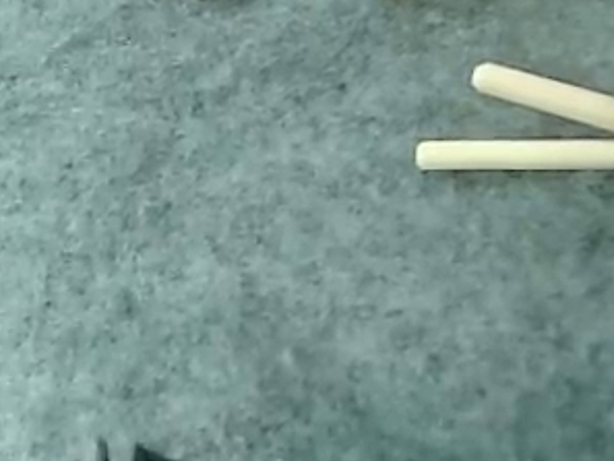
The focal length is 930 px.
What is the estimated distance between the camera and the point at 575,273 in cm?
16.8

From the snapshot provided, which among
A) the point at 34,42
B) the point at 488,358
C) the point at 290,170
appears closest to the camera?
the point at 488,358

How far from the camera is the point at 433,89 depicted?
0.629ft

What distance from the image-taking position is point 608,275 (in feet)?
0.547

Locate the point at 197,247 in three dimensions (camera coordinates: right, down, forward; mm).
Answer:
(-22, 3, 185)

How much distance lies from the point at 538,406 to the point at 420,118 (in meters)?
0.062

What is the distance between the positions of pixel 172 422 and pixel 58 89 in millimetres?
86

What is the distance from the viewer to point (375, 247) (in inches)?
6.99

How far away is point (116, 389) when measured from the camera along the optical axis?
0.572 feet

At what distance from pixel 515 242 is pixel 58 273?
0.296ft

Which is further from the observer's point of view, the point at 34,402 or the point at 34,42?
the point at 34,42

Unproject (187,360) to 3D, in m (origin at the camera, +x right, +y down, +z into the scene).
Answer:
(-0.023, 0.025, 0.174)

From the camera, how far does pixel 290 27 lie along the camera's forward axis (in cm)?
20.6

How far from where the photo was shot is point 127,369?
0.176 meters

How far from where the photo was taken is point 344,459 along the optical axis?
160 millimetres

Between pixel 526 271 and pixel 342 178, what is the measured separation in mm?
40

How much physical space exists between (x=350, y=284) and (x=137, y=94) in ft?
0.225

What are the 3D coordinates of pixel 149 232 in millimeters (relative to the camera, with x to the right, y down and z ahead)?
(-32, 0, 189)

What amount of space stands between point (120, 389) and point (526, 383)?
2.89 inches

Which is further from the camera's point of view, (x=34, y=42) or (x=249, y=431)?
(x=34, y=42)

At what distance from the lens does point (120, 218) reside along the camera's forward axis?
192 millimetres

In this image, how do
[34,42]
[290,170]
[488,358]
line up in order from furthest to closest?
1. [34,42]
2. [290,170]
3. [488,358]
